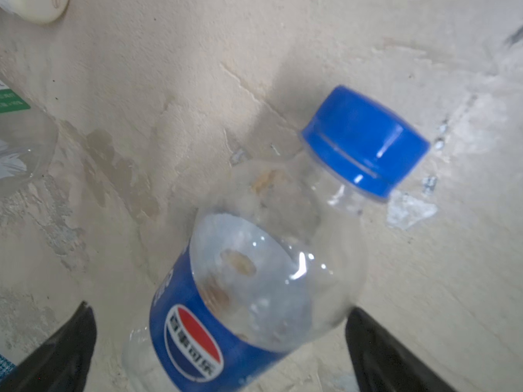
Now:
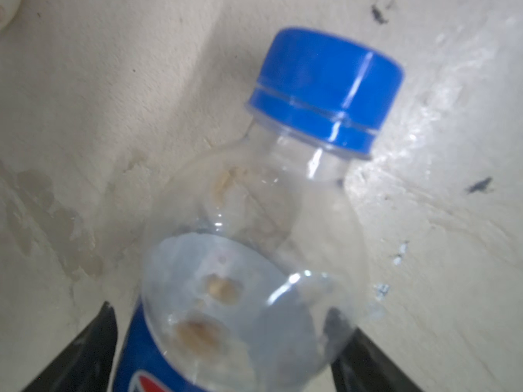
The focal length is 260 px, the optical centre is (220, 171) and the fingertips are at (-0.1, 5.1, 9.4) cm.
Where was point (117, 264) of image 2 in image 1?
[169, 202]
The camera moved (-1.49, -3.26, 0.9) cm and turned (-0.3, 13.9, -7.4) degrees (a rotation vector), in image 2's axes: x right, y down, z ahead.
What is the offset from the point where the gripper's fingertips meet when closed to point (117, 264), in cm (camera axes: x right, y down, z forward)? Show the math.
Same point in image 1: (169, 202)
Lens distortion: small
With the camera's turn undone = (169, 202) rotated by (0.3, -13.9, 7.4) degrees = (95, 191)
Parallax in y = 191 − 264 = -73 px
Pixels from centre = 191 − 171 = 20 px
Depth = (focal length × move down − pixels from centre × move ahead) ÷ parallax = (260 × (-3.26) − 20 × 0.9) ÷ (-73) = (-847.6 − 18) ÷ (-73) = -865.6 ÷ (-73) = 11.9 cm
Right of the camera ≈ -4.7 cm
Down from the camera ≈ 4.0 cm
Offset = (right, down, depth) − fingertips = (-4.7, 4.0, 11.9) − (-0.1, 5.1, 9.4) = (-4.6, -1.1, 2.5) cm
Between the fingers? no
